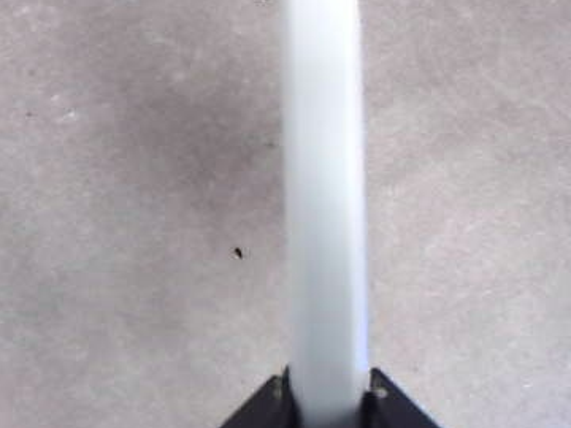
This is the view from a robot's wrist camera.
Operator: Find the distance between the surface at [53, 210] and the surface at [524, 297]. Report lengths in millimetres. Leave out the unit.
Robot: 207
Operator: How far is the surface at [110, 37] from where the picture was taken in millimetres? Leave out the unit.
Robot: 340
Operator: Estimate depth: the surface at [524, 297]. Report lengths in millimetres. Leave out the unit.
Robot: 306
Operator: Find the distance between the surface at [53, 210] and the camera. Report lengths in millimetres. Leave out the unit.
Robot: 318
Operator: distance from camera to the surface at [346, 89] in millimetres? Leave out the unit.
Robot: 107
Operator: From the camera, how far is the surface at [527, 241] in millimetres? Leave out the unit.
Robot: 312
